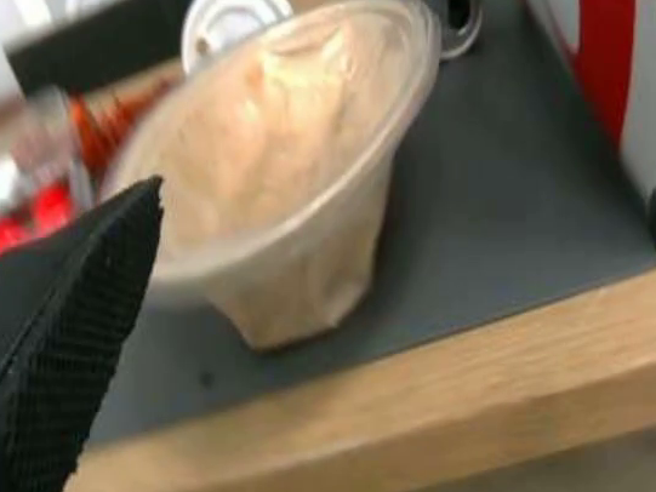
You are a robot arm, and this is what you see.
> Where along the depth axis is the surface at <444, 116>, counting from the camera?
36.1 cm.
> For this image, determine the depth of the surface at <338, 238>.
22.7 cm.
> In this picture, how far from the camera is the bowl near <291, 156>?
32.8 cm.
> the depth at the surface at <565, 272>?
22.6 cm.
